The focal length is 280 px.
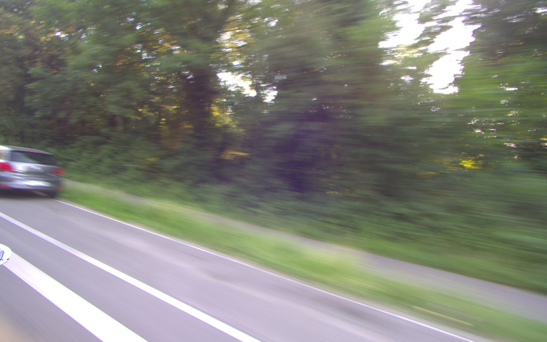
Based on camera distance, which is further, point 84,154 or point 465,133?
point 84,154

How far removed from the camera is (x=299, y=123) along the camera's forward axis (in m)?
10.4

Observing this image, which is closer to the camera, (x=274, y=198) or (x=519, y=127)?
(x=519, y=127)

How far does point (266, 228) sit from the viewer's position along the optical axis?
30.7ft

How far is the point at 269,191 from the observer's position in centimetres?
1137

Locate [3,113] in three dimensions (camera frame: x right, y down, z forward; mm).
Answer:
(-20725, -4766, 21465)

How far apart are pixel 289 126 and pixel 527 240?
6.59m

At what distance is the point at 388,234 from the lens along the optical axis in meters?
8.51

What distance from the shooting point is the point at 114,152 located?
17.2 m

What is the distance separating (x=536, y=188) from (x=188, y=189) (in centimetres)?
1249

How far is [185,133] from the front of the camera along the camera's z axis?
15.6 meters

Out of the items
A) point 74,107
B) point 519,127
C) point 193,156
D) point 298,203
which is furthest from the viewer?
point 74,107

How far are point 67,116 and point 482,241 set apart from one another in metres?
26.3

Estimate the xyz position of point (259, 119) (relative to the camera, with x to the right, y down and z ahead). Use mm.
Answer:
(-560, -2118, 10531)

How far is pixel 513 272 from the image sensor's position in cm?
663

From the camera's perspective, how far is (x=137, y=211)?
27.0 ft

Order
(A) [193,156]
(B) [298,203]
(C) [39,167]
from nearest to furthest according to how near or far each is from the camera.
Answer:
(C) [39,167] → (B) [298,203] → (A) [193,156]

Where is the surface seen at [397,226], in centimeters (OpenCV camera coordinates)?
(377, 141, 863)

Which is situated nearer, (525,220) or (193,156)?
(525,220)

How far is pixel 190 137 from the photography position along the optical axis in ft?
50.8

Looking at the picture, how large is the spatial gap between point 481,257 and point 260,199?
7.08 m

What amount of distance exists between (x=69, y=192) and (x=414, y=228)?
11761mm

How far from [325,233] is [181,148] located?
10.7 metres
